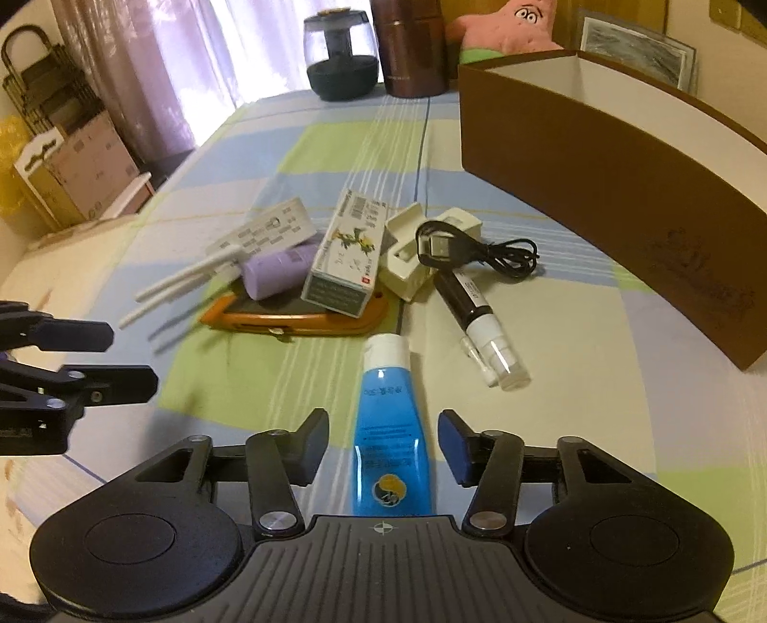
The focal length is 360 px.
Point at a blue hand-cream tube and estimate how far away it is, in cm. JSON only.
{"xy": [392, 485], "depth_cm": 17.8}
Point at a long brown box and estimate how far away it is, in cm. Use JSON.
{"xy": [624, 158], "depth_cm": 18.5}
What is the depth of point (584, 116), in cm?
18.9
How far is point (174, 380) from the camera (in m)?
0.243
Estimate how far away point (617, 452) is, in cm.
17.2
